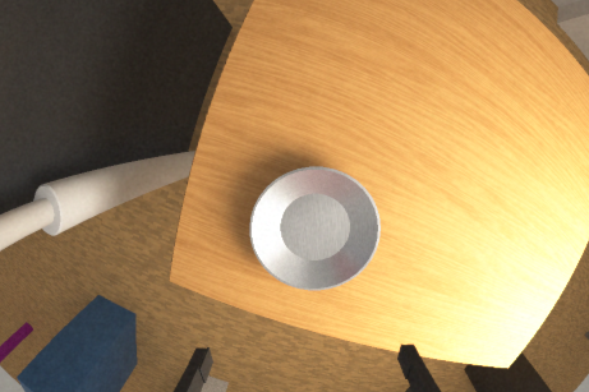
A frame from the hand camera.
Alignment to pixel (418, 114), two components please: lateral and vertical.
[A] right by 13.7 cm / up by 13.9 cm [B] left by 13.7 cm / up by 13.9 cm [C] left by 13.7 cm / down by 13.9 cm [D] right by 13.7 cm / down by 13.9 cm
A
Teleop check — nudging the hand 47 cm forward, would it still be short of the plate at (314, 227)?
[A] No [B] Yes
A
Say how far the tool tip is from pixel (450, 36).
[A] 59.2 cm [B] 37.8 cm
B
How far sideways must you move the gripper to be aligned with the plate?
Right by 1.4 cm.
By how much should the gripper move forward to bring its tips level with pixel (418, 114)?
[A] 13.4 cm [B] 21.5 cm
B
